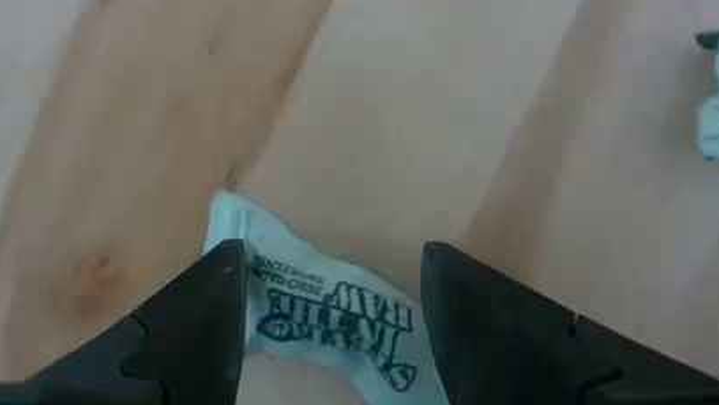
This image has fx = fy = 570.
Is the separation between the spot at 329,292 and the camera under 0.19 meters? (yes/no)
Yes.

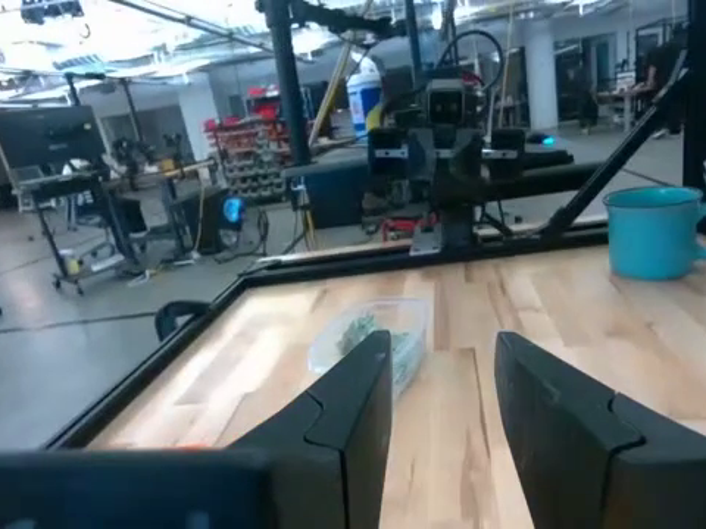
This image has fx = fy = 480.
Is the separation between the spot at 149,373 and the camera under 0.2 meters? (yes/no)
No.

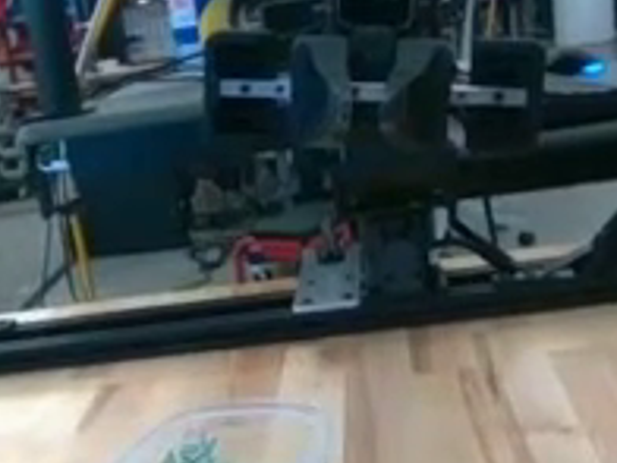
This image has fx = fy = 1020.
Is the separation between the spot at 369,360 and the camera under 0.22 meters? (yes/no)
No.

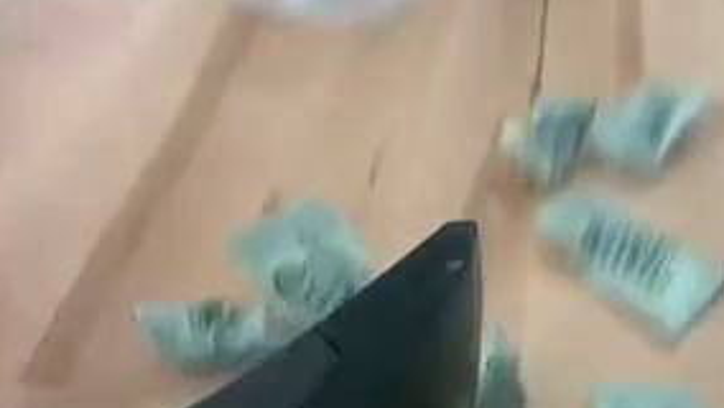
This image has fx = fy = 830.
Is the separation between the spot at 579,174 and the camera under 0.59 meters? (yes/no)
Yes.

